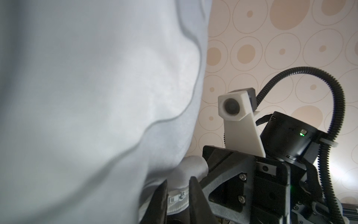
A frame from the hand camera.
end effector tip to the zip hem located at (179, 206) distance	30 mm
